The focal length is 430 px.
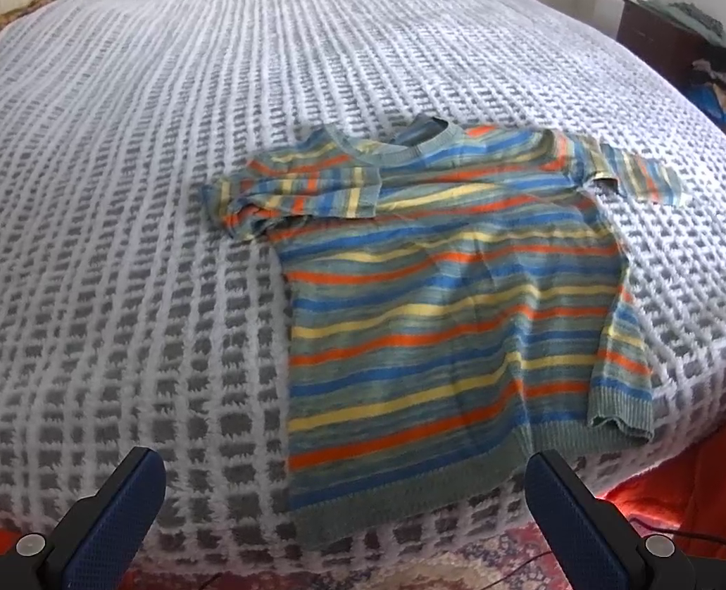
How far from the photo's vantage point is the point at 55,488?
255mm

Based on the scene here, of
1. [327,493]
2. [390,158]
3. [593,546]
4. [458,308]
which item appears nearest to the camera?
[593,546]

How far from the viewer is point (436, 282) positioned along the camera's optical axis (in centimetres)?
39.0

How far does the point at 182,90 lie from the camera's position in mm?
691

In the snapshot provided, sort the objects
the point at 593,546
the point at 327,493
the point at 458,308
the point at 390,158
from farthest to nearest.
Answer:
the point at 390,158 > the point at 458,308 > the point at 327,493 > the point at 593,546

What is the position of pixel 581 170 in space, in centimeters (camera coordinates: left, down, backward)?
(-29.8, -17.4, -52.2)

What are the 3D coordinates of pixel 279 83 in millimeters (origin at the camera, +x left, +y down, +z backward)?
(140, -372, -686)

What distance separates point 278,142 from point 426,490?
18.50 inches

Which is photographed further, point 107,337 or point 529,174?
point 529,174

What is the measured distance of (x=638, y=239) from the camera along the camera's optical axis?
0.433m

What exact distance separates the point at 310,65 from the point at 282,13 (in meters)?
0.449

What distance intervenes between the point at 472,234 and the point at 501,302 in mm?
88

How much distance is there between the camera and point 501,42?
33.70 inches

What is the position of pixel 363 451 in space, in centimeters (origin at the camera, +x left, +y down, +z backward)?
(-0.1, 11.0, -29.1)

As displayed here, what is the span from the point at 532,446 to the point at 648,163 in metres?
0.497

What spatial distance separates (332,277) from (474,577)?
0.638m

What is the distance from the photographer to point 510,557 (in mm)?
674

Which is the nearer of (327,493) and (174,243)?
(327,493)

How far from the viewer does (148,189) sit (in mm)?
508

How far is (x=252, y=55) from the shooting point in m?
0.787

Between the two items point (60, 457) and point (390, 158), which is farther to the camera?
point (390, 158)

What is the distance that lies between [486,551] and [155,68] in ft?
3.910

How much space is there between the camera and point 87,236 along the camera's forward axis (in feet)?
1.480
